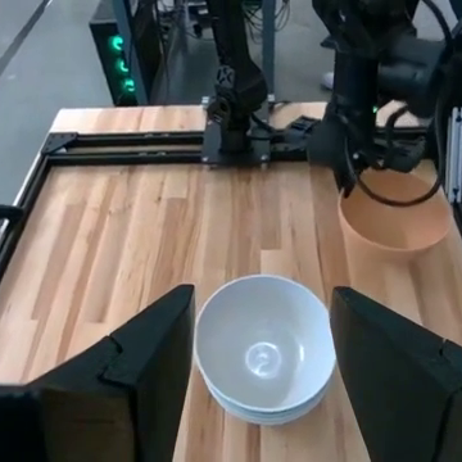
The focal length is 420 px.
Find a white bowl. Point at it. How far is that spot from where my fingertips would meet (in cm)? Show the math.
Where the fingertips would meet: pixel (271, 307), depth ≈ 11.0 cm
White bowl: pixel (265, 350), depth ≈ 49.0 cm
Ahead = object depth − fingertip depth = 49.0 − 11.0 = 38.0 cm
Right of the fingertips ≈ 2.8 cm
Down from the fingertips ≈ 11.8 cm
Straight-line distance = √(ahead² + right² + down²) = √(38.0² + 2.8² + 11.8²) = 39.9 cm
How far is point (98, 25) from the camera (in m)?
2.08
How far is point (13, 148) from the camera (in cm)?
230.0
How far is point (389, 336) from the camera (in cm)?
7.7
